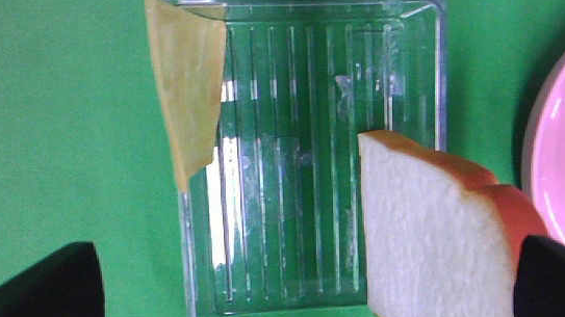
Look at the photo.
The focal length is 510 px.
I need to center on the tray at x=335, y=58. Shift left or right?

Right.

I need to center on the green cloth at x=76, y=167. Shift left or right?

Left.

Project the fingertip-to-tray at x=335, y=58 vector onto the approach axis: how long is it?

I'd say 19.0 cm.

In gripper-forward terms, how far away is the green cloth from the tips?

Around 16.8 cm to go.

